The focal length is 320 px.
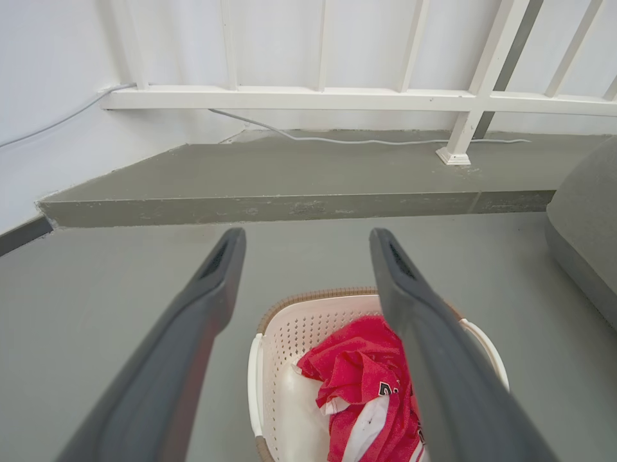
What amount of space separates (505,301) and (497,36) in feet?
1.851

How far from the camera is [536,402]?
49.9cm

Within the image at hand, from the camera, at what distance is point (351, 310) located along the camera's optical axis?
1.550 ft

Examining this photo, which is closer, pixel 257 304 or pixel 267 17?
pixel 257 304

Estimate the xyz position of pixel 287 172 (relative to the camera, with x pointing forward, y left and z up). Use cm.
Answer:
(77.8, 5.2, 14.5)

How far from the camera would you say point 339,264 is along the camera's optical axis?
672mm

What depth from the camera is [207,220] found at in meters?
0.725

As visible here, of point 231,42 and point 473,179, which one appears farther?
point 473,179

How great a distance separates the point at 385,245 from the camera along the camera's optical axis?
0.325 feet

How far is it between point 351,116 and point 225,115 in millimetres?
391

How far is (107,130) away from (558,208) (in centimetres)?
97.0

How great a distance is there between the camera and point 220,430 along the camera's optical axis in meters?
0.443

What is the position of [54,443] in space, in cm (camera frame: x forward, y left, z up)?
(40.8, 35.0, -29.6)

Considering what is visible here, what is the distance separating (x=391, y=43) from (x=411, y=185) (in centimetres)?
43.0

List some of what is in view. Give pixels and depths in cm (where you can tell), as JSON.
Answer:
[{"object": "pale cable", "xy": [340, 142]}, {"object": "white railing", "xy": [400, 99], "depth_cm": 71.7}]

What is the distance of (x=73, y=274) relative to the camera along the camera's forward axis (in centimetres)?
60.5

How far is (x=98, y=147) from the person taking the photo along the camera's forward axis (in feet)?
2.210

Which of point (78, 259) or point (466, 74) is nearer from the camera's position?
point (78, 259)
